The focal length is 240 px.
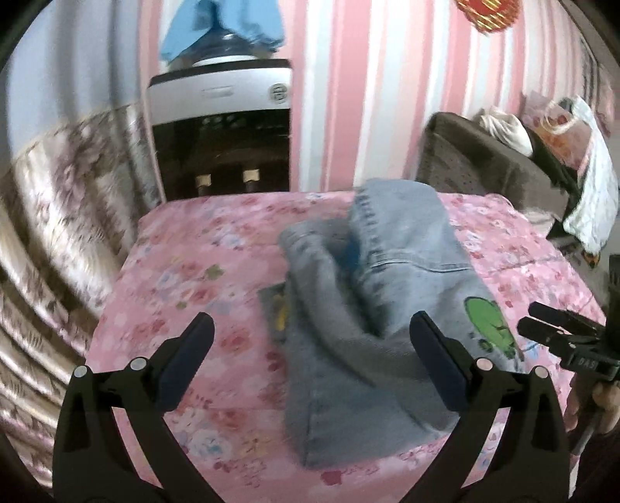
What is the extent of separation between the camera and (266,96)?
466 mm

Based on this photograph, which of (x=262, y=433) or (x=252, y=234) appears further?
(x=252, y=234)

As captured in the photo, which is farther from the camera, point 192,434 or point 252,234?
point 252,234

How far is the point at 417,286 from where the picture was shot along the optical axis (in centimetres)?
17.9

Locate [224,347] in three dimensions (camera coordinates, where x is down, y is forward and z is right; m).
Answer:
(0.108, 0.234, -0.093)

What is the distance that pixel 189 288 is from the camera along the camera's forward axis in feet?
0.96

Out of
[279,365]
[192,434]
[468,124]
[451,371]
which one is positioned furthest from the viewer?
[468,124]

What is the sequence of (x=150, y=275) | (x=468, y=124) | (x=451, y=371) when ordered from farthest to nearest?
(x=468, y=124)
(x=150, y=275)
(x=451, y=371)

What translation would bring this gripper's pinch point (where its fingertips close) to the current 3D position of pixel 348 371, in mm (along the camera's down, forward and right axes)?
(57, 30, 29)

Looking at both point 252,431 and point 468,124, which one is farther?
point 468,124

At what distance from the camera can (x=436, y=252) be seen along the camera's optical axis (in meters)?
0.21

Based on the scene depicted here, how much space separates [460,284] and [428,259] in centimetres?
4.4

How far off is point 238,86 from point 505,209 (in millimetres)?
805

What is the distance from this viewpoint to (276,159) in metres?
0.59

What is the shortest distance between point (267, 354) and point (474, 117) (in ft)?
4.41

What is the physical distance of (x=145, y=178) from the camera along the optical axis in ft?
2.34

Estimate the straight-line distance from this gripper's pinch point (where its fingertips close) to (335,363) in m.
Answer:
0.07

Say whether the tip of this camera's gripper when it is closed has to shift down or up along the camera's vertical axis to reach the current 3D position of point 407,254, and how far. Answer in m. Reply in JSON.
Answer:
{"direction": "up", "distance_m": 0.030}

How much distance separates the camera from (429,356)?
83 millimetres

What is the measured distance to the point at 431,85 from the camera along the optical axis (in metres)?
0.76

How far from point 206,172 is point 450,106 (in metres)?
1.07

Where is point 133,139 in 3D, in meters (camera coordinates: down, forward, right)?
(-0.376, 0.598, -0.607)

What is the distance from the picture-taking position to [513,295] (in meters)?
0.29

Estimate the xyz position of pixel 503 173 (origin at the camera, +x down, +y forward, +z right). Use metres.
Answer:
(-0.251, 0.576, 0.646)

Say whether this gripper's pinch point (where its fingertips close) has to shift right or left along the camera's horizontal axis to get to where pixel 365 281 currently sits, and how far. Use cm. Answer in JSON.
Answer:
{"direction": "right", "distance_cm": 4.4}

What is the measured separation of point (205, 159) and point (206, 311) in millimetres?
433

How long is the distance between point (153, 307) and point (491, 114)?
1.35 metres
